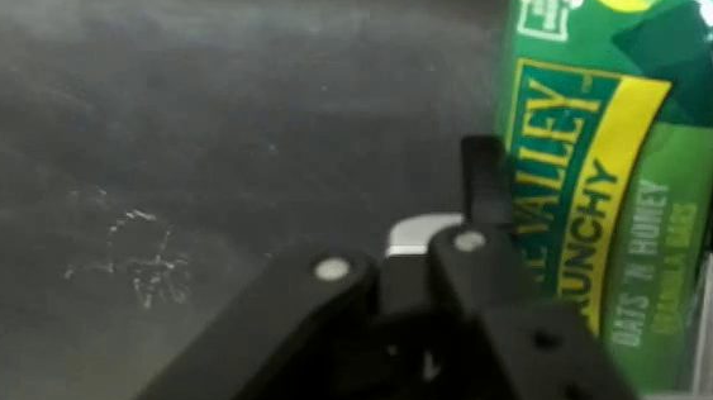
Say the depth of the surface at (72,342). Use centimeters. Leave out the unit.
40.1

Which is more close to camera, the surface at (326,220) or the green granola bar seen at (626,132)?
green granola bar seen at (626,132)

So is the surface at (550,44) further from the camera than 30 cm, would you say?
No

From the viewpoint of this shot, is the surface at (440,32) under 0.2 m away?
No

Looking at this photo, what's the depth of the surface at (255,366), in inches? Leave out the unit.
4.1

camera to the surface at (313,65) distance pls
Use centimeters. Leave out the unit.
34.9

